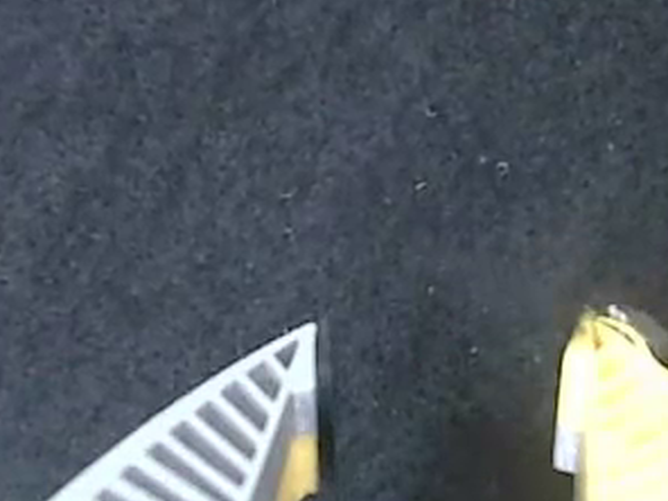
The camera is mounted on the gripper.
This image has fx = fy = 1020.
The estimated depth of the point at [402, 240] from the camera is 16 cm.
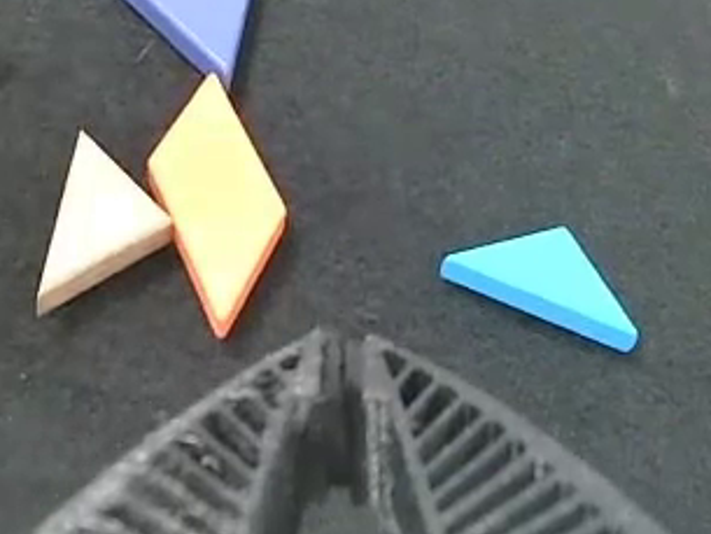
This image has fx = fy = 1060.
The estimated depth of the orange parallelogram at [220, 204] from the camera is 25 cm.
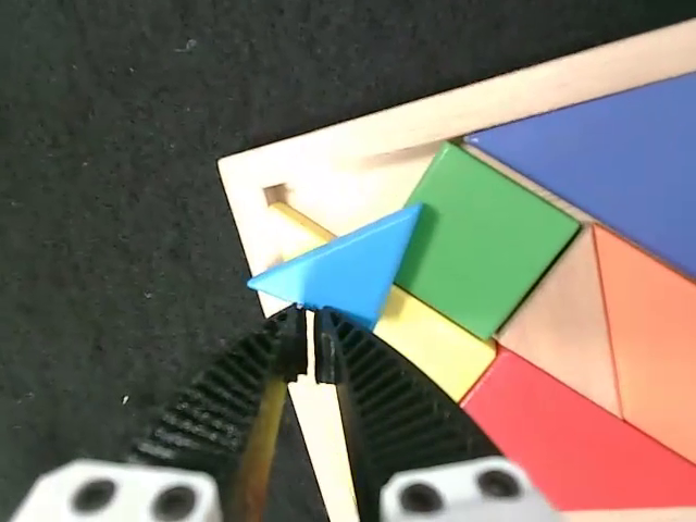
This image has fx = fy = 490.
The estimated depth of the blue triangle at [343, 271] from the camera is 13 cm.
